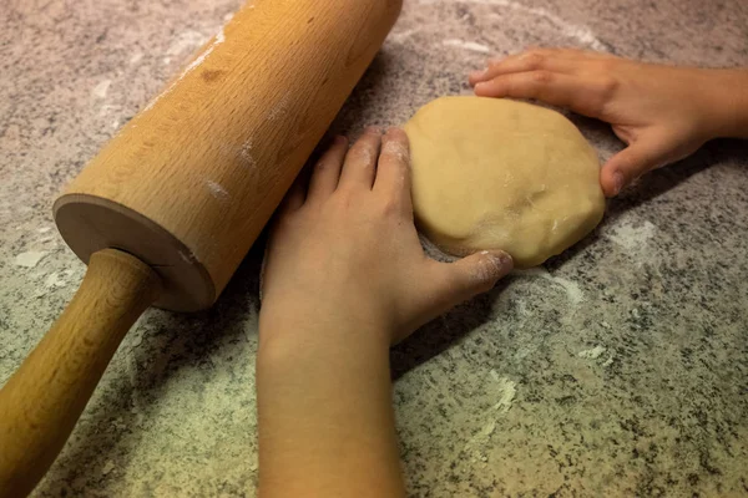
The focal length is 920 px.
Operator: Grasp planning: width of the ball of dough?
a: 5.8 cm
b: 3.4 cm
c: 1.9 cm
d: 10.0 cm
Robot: d
